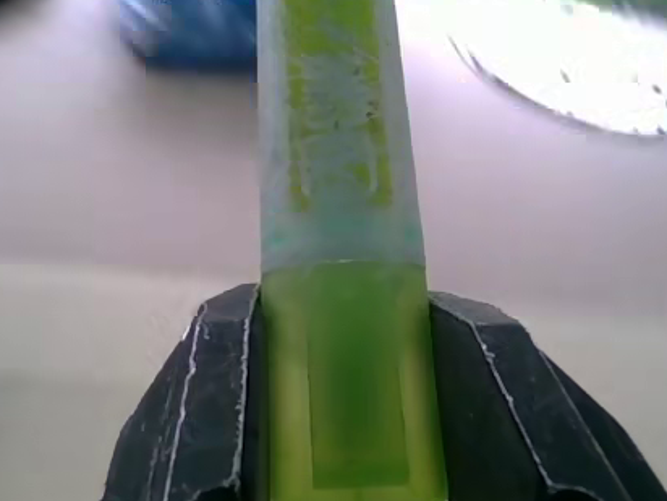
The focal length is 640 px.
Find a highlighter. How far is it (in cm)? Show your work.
Pixel: (342, 208)
Edge pixels: (262, 204), (417, 196)
Size in pixels = sqrt((417 - 262)**2 + (204 - 196)**2) = 155 px
Physical size ~ 2.3 cm
Distance = focal length * physical size / size in pixels = 640 * 2.3 / 155 = 9.5 cm
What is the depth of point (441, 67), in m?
0.396
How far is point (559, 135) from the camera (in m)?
0.371
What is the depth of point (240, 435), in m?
0.062
